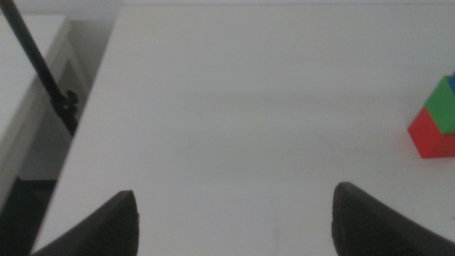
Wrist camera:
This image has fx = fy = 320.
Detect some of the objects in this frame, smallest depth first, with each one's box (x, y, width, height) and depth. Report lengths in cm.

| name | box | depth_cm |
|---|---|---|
| blue block | [448, 73, 7, 21] | 36.1 |
| green block | [424, 76, 31, 58] | 37.4 |
| red block | [408, 107, 47, 52] | 39.5 |
| black metal pole | [0, 0, 77, 136] | 55.8 |

